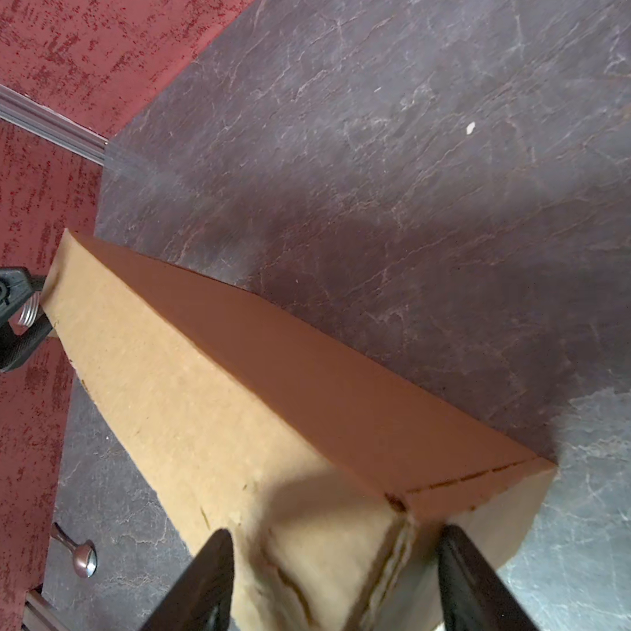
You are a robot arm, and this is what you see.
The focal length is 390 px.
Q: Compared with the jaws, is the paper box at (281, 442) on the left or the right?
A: left
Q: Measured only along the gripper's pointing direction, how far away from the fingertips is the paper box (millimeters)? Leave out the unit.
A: 17
